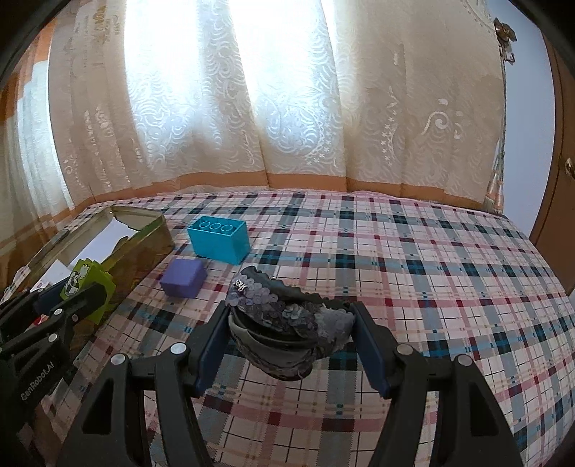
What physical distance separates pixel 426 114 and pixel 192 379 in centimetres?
41.1

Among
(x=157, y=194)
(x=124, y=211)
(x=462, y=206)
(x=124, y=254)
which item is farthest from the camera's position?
(x=157, y=194)

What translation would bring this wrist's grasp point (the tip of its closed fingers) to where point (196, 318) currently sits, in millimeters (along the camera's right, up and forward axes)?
(-86, -28, 52)

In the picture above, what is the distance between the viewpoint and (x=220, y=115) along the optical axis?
0.322 m

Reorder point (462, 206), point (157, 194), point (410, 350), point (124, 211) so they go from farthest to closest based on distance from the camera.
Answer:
point (157, 194) > point (462, 206) > point (124, 211) > point (410, 350)

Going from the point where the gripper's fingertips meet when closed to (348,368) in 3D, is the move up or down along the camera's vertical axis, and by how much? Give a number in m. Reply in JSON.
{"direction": "down", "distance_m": 0.051}

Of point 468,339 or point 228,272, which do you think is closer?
point 468,339

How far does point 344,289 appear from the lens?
0.664 ft

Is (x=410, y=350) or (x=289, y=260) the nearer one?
(x=410, y=350)

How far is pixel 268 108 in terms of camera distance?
31.2 centimetres

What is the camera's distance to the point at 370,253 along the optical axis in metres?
0.244

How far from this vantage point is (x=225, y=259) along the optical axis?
0.237m

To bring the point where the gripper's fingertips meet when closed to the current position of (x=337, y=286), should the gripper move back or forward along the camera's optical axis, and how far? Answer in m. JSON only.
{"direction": "forward", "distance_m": 0.077}

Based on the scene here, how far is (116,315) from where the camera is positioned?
176 millimetres

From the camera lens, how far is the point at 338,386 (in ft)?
0.421

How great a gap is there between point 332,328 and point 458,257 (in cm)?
24.0

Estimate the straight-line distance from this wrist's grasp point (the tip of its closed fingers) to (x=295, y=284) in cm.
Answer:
8.4

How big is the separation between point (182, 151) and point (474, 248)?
1.846 ft

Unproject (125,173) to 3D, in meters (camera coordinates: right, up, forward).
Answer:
(-0.426, 0.193, 0.432)

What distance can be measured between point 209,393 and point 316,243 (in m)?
0.200

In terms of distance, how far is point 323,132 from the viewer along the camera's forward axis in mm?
319

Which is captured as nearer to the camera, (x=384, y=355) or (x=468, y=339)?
(x=384, y=355)

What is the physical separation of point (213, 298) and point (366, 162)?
0.318 meters

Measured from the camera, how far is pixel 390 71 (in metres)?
0.230

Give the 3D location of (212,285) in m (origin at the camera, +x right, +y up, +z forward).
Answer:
(-0.080, -0.039, 0.216)

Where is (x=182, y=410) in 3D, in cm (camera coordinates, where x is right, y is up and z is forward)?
(-3.0, -4.5, 4.4)

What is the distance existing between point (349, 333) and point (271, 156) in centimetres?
35.0
